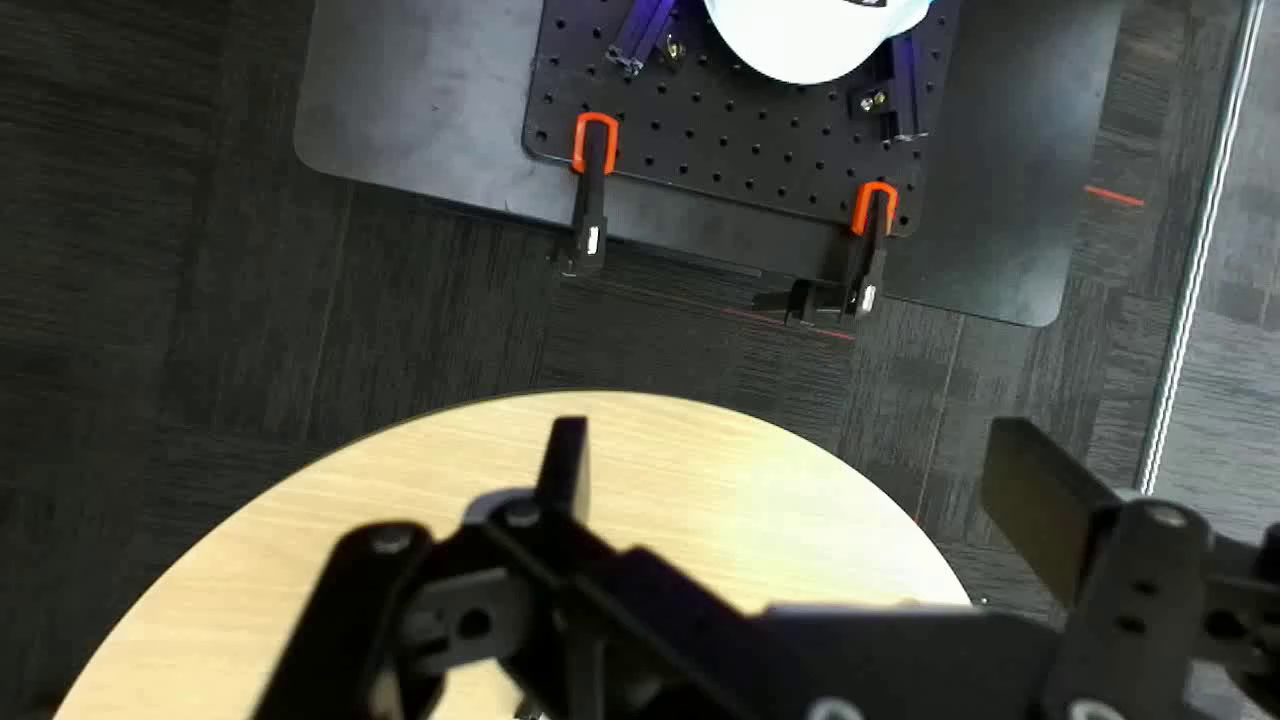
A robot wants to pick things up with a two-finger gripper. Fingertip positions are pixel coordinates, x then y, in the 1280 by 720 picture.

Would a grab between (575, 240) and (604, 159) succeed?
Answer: No

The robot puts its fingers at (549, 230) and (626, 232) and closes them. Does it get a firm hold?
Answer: Yes

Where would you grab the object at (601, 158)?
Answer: [[563, 193], [616, 200]]

